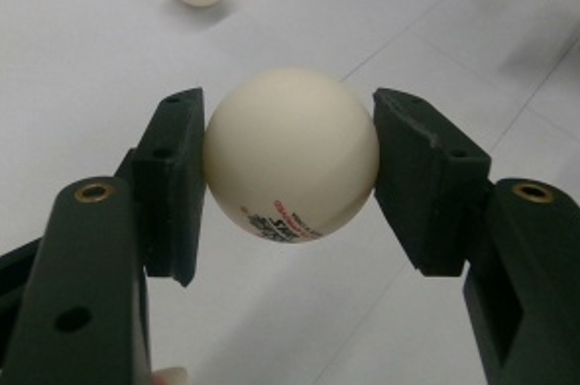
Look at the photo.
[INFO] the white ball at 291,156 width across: 4.3 centimetres
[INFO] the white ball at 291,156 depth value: 9.6 centimetres
